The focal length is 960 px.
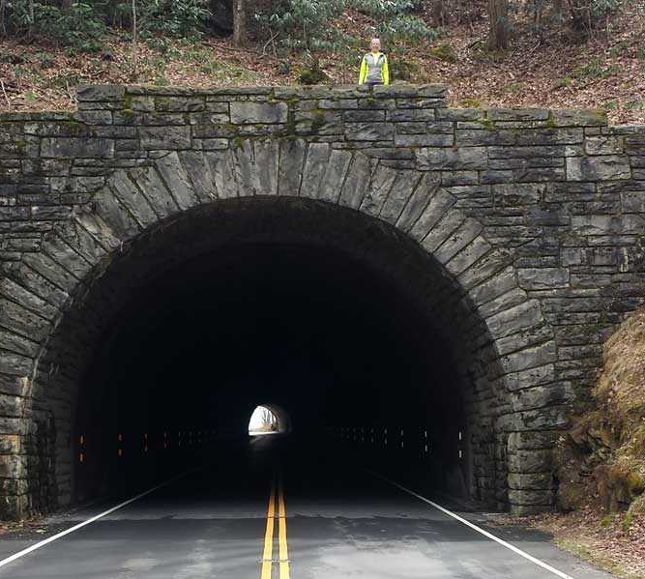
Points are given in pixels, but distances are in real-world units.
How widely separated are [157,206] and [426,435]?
11634 millimetres

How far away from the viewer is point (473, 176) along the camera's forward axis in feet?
56.3

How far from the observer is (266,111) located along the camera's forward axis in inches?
674

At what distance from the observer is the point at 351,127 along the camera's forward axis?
17.1 m

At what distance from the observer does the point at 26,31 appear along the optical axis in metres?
37.3

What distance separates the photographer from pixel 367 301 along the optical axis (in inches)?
967

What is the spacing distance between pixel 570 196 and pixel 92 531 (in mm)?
10027

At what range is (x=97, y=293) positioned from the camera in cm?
1789

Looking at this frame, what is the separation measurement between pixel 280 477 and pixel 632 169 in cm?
1365

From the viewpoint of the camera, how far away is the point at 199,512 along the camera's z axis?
717 inches

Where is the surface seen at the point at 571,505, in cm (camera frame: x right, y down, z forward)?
(415, 360, 1606)

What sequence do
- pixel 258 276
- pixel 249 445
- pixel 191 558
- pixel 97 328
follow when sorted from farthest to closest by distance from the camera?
pixel 249 445
pixel 258 276
pixel 97 328
pixel 191 558

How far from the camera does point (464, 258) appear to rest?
1695 centimetres

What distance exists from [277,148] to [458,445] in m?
8.04

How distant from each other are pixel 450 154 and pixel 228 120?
400cm

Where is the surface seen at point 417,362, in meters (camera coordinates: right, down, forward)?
(2.44, 1.90, 24.80)

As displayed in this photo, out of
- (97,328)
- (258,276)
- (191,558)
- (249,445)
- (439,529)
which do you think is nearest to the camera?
(191,558)

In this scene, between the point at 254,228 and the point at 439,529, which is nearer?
the point at 439,529

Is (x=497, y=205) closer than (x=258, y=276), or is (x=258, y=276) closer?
(x=497, y=205)

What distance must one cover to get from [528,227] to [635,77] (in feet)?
57.4

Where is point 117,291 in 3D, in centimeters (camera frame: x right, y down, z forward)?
(-403, 4, 1886)

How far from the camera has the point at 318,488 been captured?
23468 millimetres

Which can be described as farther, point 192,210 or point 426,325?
point 426,325
